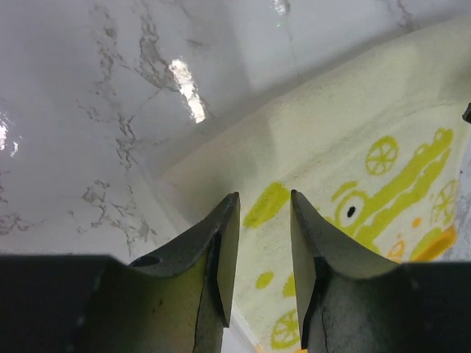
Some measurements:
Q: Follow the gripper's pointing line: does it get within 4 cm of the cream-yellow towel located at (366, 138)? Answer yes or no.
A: No
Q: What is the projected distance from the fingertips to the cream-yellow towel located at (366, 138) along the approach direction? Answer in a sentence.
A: Counting only the direction the gripper points, the cream-yellow towel located at (366, 138) is ahead of the jaw tips by 6.8 cm.
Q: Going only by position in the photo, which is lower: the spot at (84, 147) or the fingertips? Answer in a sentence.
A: The fingertips are lower in the photo.
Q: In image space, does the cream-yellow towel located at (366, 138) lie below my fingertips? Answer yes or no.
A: No.
